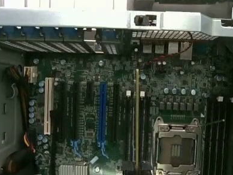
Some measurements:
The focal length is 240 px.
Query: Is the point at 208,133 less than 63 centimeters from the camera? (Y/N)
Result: Y.
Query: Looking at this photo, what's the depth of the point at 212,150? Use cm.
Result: ~35.8 centimeters.
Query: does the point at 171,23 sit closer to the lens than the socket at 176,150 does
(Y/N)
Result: Y.
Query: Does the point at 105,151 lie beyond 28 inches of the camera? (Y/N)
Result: N.
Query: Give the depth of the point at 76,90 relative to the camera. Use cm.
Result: ~36.6 centimeters.
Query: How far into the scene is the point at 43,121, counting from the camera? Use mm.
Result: ~369 millimeters.
